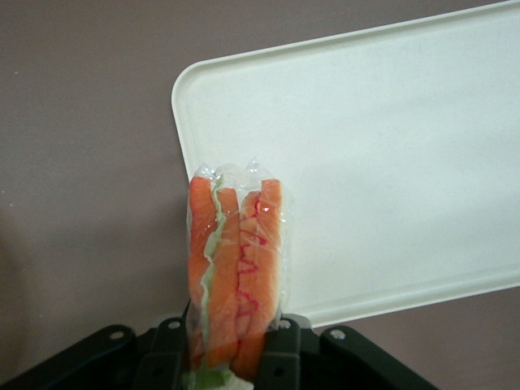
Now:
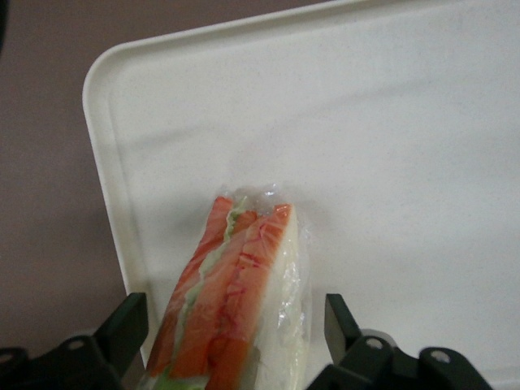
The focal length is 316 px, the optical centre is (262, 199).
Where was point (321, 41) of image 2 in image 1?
[332, 59]
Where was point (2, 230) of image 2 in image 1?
[104, 197]
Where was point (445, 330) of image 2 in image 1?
[418, 251]
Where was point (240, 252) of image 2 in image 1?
moved
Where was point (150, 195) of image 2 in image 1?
[216, 166]
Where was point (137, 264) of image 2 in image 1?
hidden
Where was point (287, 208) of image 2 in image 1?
moved
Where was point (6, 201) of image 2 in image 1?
[108, 176]
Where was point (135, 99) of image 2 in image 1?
[205, 99]
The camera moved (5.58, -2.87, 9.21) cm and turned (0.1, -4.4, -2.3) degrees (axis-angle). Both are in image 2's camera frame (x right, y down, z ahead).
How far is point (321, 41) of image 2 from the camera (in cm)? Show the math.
Same point in image 1: (332, 59)
Lens distortion: small
Without the rotation = (332, 59) rotated by (-0.1, 4.4, 2.3) degrees = (364, 60)
Disparity in x = 364 - 321 = 43 px
Pixels from centre = 364 - 262 = 102 px
Depth = (focal length × move right - pixels from centre × move ahead) / disparity = (316 × 5.58 - 102 × 9.21) / 43 = (1763.28 - 939.42) / 43 = 823.86 / 43 = 19.2 cm
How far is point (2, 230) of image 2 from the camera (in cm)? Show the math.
Same point in image 1: (104, 197)
Lens distortion: small
Without the rotation = (104, 197) rotated by (-0.1, 4.4, 2.3) degrees = (133, 192)
Disparity in x = 133 - 2 = 131 px
Pixels from centre = 133 - 262 = -129 px
Depth = (focal length × move right - pixels from centre × move ahead) / disparity = (316 × 5.58 - (-129) × 9.21) / 131 = (1763.28 - (-1188.09)) / 131 = 2951.37 / 131 = 22.5 cm
